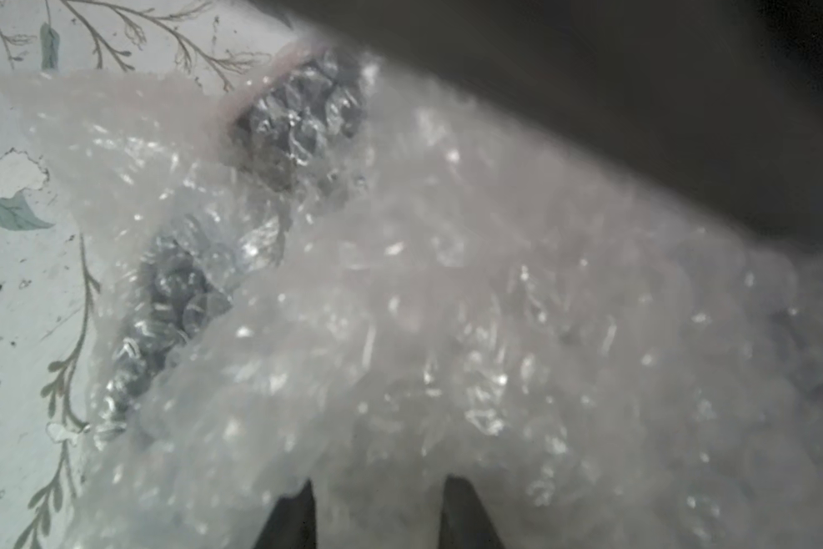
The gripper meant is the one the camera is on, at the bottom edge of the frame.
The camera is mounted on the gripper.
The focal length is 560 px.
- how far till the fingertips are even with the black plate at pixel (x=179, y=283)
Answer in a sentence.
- Along where the gripper points, the separation between its tips and the black plate at pixel (x=179, y=283) is 2.3 in.
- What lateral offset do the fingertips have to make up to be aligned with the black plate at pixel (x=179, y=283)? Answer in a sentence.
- The side offset from the fingertips to the black plate at pixel (x=179, y=283) works out to 2.1 in left.
